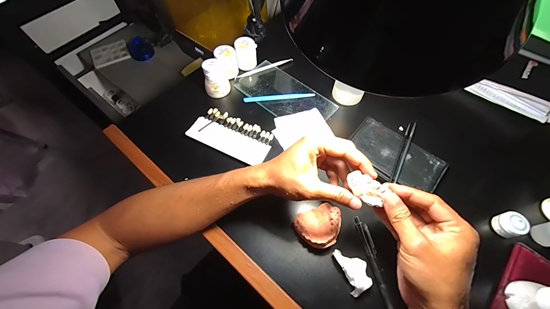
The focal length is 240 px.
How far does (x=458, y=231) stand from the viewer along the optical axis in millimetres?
246

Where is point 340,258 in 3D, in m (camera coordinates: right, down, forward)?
(0.090, 0.144, 0.333)

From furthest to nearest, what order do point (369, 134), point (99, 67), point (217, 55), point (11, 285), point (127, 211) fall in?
point (99, 67) → point (217, 55) → point (369, 134) → point (127, 211) → point (11, 285)

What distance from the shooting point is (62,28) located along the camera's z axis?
2.695 feet

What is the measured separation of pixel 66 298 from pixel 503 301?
0.514m

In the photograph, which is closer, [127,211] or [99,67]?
[127,211]

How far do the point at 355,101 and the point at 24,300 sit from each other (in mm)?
528

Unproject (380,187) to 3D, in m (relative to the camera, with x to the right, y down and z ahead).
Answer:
(0.123, 0.038, 0.282)

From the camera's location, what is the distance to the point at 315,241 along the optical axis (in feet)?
1.089

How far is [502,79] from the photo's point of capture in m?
0.465

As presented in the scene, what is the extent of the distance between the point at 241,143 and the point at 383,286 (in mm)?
307

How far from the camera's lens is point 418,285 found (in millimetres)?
232

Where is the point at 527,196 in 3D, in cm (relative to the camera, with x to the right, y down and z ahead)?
(42.4, 7.0, 40.4)

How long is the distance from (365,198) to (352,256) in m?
0.109

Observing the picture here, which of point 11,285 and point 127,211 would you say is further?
point 127,211

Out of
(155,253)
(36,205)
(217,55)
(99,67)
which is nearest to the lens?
(217,55)

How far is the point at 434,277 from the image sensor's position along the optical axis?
8.91 inches

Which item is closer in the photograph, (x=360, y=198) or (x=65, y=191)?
(x=360, y=198)

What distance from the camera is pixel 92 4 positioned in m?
0.834

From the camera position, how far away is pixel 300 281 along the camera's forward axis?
0.334 m

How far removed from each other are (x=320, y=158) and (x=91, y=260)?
29.7 centimetres

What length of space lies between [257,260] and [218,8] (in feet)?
2.233

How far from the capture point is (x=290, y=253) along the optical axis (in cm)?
35.0
